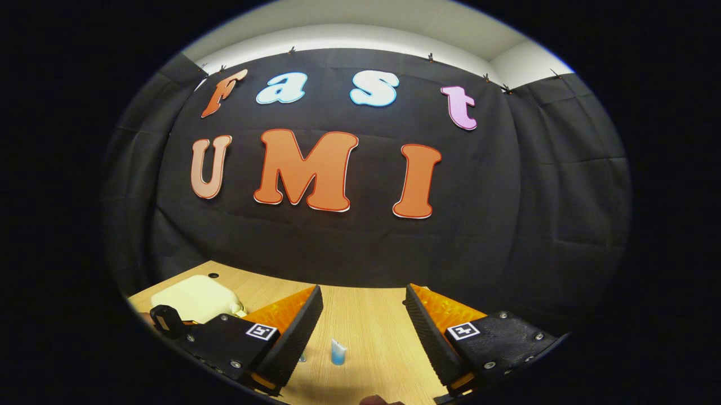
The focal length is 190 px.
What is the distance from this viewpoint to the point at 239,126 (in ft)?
1.681

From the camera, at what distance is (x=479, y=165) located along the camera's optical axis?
57.9 cm

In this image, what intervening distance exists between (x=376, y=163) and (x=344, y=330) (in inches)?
21.48

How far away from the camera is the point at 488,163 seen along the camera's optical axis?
1.887 ft

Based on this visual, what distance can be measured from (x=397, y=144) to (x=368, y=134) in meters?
0.102

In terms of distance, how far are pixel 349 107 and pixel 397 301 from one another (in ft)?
2.406

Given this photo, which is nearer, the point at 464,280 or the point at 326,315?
the point at 326,315

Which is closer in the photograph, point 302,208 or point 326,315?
point 326,315

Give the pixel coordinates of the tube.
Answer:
[337, 352]

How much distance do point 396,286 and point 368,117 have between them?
685 mm

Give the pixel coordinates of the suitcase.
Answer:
(194, 295)

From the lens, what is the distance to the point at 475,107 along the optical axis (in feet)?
1.817

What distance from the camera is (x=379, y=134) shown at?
549mm

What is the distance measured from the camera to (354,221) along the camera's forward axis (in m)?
0.573

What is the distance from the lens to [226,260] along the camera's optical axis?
1.868 ft

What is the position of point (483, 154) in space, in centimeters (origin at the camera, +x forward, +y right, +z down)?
(57.4, 48.2, -23.9)

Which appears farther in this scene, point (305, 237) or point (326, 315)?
point (305, 237)

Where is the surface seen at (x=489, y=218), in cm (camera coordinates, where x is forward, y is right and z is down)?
(59.7, 51.3, 5.1)

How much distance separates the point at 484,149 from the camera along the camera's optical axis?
0.572m
